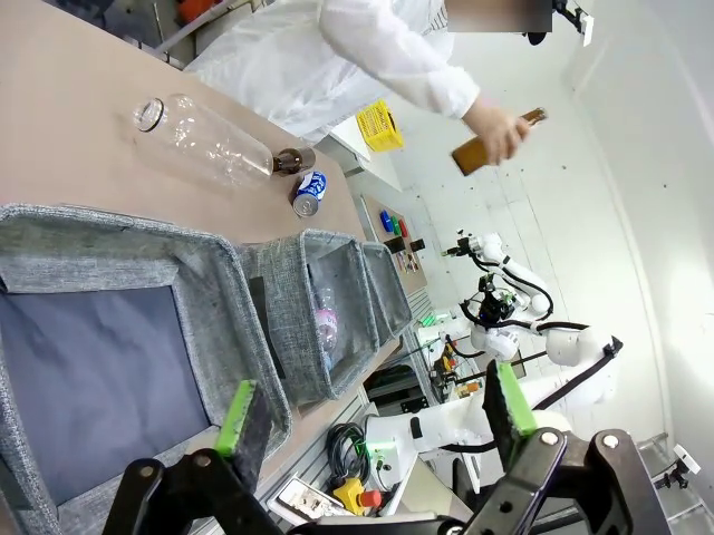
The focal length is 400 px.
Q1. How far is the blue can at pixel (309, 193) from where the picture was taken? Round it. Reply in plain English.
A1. From the lens, the blue can at pixel (309, 193) is about 79 centimeters away.

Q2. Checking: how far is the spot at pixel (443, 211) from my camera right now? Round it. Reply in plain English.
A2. The picture puts the spot at pixel (443, 211) at a depth of 354 centimeters.

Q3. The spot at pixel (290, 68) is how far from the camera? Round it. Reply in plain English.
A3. The estimated depth of the spot at pixel (290, 68) from the camera is 77 centimeters.

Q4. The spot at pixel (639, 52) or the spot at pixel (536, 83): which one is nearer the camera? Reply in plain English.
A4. Between the spot at pixel (639, 52) and the spot at pixel (536, 83), the one more in the foreground is the spot at pixel (639, 52).

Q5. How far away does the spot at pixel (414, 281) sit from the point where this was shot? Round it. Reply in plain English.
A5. As far as I can tell, the spot at pixel (414, 281) is 266 centimeters from the camera.

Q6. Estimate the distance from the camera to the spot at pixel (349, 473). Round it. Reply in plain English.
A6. The z-distance from the camera to the spot at pixel (349, 473) is 87 centimeters.

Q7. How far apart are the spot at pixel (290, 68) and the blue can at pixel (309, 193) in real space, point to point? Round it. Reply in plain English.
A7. The blue can at pixel (309, 193) lies at a distance from the spot at pixel (290, 68) of about 27 centimeters.

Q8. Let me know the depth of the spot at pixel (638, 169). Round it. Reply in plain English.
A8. The spot at pixel (638, 169) sits 245 centimeters from the camera.

